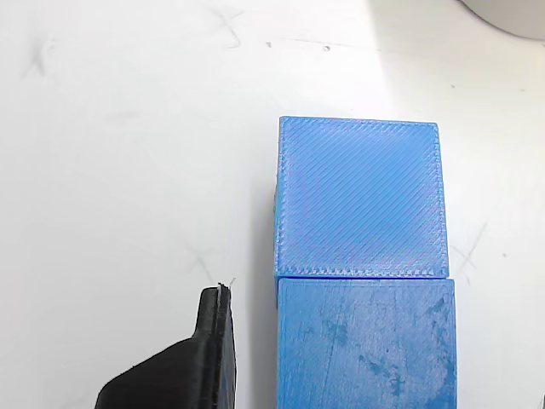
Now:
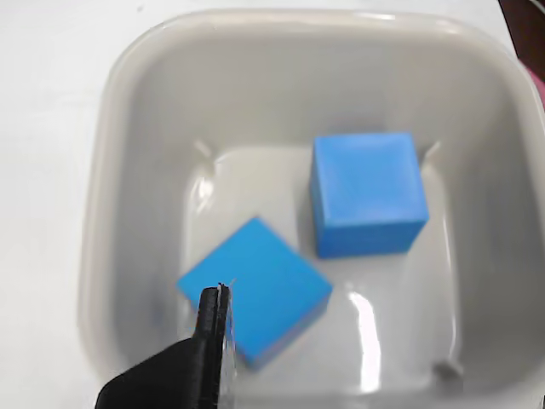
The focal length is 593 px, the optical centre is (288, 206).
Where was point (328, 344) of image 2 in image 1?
out of view
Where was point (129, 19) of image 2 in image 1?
out of view
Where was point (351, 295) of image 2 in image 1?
out of view
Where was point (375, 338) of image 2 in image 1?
out of view
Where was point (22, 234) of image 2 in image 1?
out of view
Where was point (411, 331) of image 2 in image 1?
out of view
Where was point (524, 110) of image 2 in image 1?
out of view
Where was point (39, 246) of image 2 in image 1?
out of view
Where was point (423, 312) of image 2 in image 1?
out of view
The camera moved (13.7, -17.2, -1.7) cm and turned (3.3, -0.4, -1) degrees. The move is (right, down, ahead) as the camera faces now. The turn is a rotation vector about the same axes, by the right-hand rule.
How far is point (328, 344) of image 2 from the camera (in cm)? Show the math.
Same point in image 1: out of view, so can't triangulate
Estimated depth ≈ 29.8 cm
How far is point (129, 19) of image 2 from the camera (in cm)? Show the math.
Same point in image 1: out of view, so can't triangulate
Estimated depth ≈ 38.5 cm
